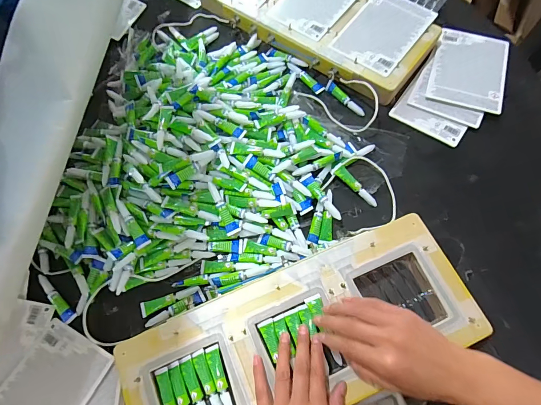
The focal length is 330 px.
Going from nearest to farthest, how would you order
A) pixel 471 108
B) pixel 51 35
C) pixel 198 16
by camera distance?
pixel 51 35 → pixel 471 108 → pixel 198 16

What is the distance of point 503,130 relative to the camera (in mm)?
520

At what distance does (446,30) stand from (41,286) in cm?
78.2

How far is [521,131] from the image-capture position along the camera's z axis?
51.3cm

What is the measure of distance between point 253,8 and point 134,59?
0.233 m

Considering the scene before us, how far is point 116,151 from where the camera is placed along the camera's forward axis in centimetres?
50.1

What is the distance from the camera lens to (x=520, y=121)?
51.6 centimetres

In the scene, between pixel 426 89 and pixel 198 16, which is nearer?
pixel 426 89

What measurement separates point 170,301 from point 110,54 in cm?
48.2

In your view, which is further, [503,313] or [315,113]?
[315,113]

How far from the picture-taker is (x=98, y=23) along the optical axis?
0.460 meters

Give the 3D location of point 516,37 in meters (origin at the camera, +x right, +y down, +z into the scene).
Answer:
(0.791, -0.532, 1.096)

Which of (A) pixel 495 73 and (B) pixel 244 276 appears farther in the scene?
(A) pixel 495 73

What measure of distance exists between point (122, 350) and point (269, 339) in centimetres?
18.1

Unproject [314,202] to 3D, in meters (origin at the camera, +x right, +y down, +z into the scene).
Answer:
(0.063, 0.000, 0.488)

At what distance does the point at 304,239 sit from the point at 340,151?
0.481 feet

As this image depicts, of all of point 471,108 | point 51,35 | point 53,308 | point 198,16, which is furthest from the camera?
point 198,16

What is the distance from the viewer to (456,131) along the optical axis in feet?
1.746

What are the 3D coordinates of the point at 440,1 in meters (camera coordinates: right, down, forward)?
(0.313, -0.372, 0.625)

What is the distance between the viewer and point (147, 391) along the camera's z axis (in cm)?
38.0

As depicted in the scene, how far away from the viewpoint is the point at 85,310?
1.415 feet

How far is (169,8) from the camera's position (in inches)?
26.44

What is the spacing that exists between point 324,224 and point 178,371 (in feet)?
0.877
